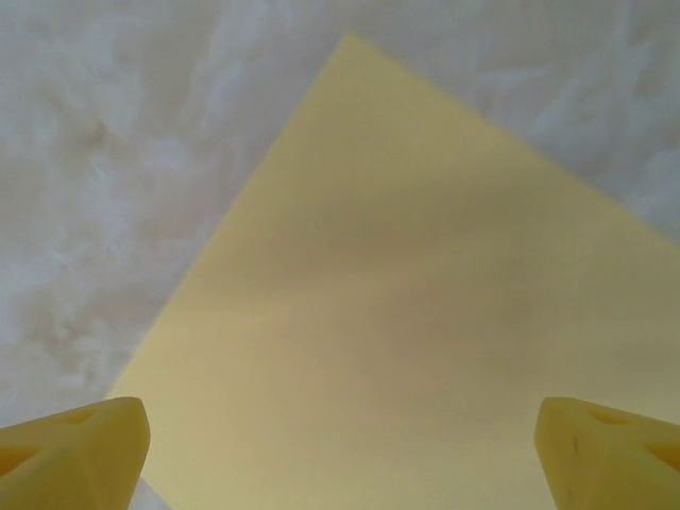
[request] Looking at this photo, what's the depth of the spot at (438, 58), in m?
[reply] The spot at (438, 58) sits about 0.140 m away.
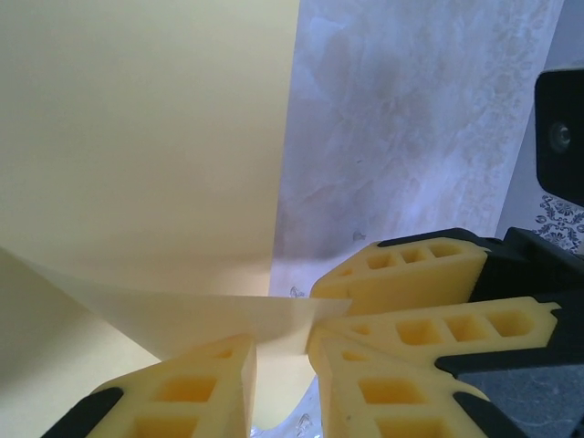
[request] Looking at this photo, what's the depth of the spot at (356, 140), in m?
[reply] The spot at (356, 140) sits about 0.168 m away.
